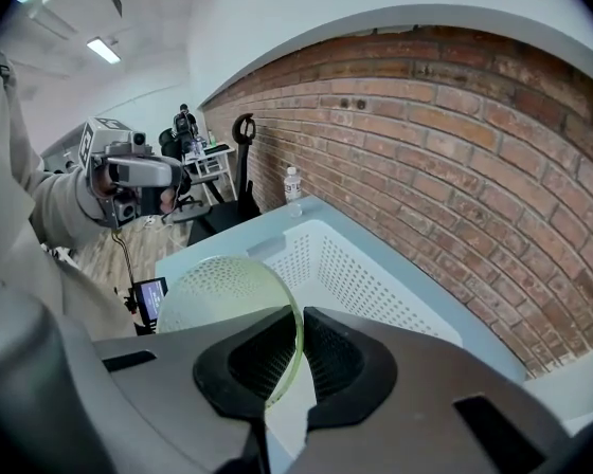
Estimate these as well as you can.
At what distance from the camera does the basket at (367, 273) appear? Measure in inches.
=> 10.8 in
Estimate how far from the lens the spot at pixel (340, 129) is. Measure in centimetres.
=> 51.6 cm
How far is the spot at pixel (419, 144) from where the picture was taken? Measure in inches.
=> 12.8 in
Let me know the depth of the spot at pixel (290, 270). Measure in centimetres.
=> 38.8 cm
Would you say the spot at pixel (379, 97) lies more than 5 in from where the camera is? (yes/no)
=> yes
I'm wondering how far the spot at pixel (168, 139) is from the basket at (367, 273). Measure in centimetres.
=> 231.3 cm
